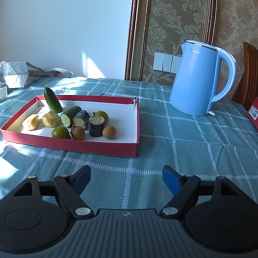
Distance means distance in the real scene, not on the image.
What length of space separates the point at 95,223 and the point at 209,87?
0.47 metres

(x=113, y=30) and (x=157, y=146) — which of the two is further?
(x=113, y=30)

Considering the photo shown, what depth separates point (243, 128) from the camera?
417 millimetres

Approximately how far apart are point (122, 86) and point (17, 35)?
0.86m

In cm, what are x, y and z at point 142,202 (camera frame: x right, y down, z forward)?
(2.1, 10.9, 20.3)

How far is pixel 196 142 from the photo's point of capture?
0.33 meters

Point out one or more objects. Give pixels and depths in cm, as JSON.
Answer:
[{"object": "red-walled white tray", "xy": [68, 143], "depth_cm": 25.6}, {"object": "blue kettle", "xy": [197, 79], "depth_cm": 39.8}]

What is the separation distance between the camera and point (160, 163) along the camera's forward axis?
0.27 metres

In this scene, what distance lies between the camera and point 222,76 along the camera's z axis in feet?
2.27

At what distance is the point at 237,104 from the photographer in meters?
0.61

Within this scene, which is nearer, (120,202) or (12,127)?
(120,202)

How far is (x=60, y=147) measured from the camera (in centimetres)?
26.4

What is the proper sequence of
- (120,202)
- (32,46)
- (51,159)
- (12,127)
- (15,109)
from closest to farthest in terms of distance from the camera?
(120,202), (51,159), (12,127), (15,109), (32,46)

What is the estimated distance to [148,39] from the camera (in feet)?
1.96

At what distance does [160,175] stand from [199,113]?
11.40 inches

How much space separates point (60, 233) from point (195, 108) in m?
0.47

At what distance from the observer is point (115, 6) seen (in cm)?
55.1

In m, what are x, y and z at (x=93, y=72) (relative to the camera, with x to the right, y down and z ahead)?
(-0.202, -0.326, 0.792)
